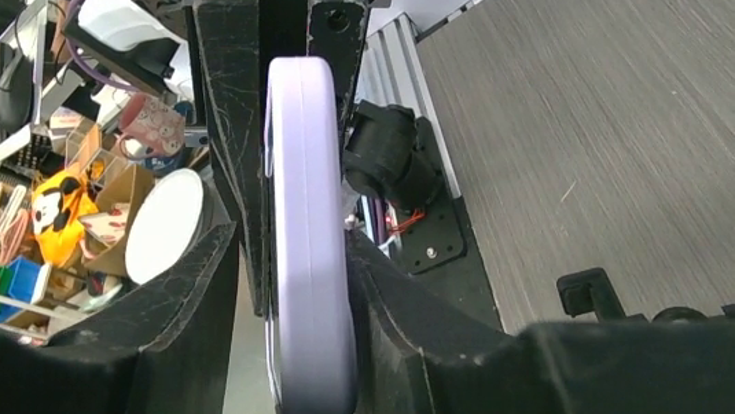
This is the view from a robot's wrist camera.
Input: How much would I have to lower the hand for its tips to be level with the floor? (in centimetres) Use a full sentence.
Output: To bring its tips level with the floor, the hand must descend 38.4 cm.
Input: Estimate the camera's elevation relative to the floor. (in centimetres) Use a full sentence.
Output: The lens's height over the floor is 47.6 cm.
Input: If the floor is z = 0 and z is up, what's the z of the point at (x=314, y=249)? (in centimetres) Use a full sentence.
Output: Measured up from the floor, the point at (x=314, y=249) is at 41.3 cm.
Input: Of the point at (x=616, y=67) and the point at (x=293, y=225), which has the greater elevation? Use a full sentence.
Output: Of the point at (x=616, y=67) and the point at (x=293, y=225), the point at (x=293, y=225) is higher.
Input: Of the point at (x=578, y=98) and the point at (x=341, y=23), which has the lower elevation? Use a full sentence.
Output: Of the point at (x=578, y=98) and the point at (x=341, y=23), the point at (x=578, y=98) is lower.
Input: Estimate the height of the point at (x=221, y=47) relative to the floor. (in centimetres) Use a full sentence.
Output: Measured up from the floor, the point at (x=221, y=47) is at 40.4 cm.
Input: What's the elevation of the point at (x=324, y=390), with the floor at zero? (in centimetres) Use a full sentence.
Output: The point at (x=324, y=390) is 40.6 cm above the floor.
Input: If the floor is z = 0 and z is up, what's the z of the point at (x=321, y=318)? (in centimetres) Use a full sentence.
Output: The point at (x=321, y=318) is 41.0 cm above the floor.
